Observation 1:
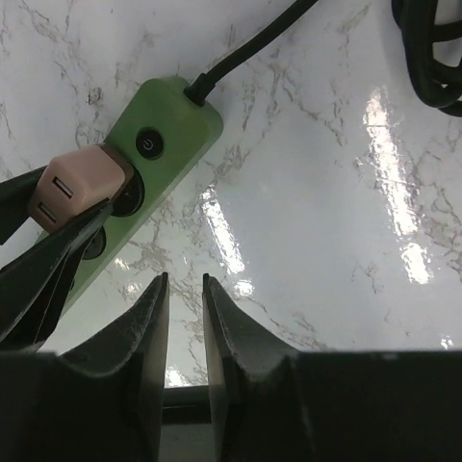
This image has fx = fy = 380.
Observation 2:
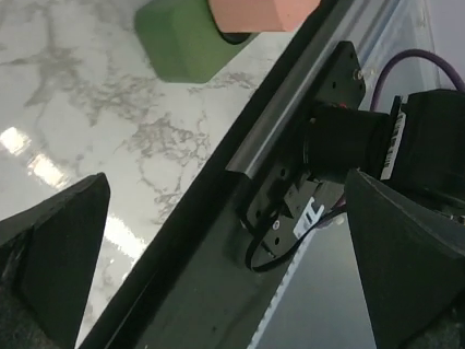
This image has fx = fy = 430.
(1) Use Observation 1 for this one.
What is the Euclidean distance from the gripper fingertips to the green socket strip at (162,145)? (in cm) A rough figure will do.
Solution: The green socket strip at (162,145) lies roughly 9 cm from the fingertips.
